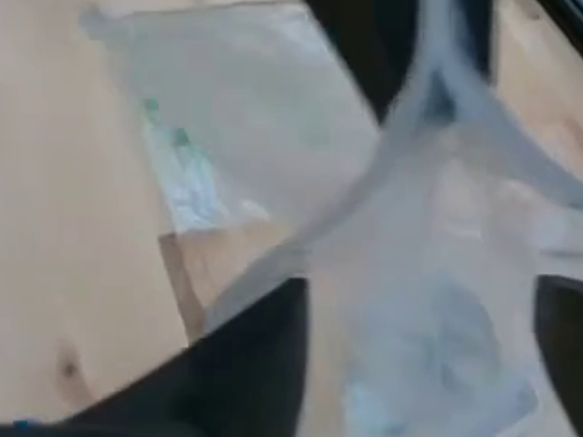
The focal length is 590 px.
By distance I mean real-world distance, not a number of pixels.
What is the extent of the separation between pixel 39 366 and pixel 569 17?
1.480 feet

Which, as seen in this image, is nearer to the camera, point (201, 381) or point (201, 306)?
point (201, 381)

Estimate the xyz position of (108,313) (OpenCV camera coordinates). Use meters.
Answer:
(-0.082, 0.043, 0.284)

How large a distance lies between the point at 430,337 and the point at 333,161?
0.385 feet

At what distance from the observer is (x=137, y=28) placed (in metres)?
0.384

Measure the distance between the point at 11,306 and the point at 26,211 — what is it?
5.0 centimetres

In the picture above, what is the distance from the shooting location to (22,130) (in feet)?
1.083

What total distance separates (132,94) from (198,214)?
0.090 metres

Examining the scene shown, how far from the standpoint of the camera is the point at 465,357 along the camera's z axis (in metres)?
0.298

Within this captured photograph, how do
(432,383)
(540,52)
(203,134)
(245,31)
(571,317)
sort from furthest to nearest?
(540,52) → (245,31) → (203,134) → (432,383) → (571,317)

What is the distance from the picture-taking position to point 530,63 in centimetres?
43.7

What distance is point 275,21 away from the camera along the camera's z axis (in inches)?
16.11

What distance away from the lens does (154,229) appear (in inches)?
12.23

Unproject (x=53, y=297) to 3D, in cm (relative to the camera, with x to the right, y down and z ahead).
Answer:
(-10.6, 3.5, 28.5)

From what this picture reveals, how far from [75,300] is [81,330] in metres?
0.015

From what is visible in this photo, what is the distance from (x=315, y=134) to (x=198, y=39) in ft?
0.332

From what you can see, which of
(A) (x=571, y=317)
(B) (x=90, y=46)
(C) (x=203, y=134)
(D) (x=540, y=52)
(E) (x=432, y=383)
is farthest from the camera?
(D) (x=540, y=52)

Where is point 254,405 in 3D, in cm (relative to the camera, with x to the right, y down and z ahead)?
(-0.4, 2.4, 7.7)

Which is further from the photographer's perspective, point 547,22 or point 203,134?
point 547,22

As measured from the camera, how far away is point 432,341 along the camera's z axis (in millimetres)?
299

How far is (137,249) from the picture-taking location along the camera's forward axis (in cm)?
30.4

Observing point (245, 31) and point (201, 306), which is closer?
point (201, 306)

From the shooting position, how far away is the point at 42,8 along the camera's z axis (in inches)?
14.98
